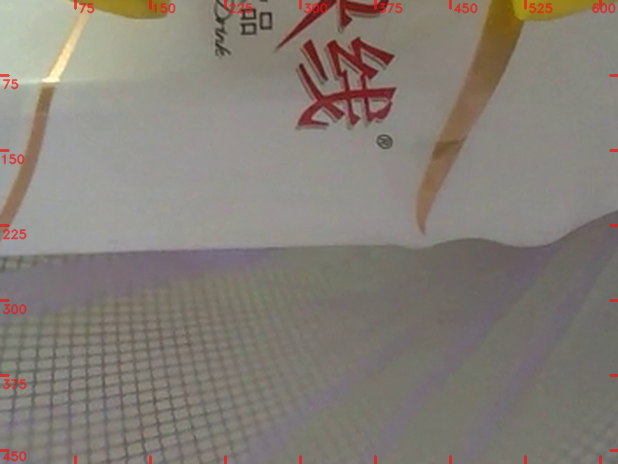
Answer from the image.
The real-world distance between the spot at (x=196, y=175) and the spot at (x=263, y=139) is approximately 12 mm.
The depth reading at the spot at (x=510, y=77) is 98 mm.
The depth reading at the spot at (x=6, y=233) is 115 mm.
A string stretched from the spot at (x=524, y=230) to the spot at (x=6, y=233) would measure 84 mm.
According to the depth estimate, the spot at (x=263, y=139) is 103 mm from the camera.
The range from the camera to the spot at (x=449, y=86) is 98 mm.
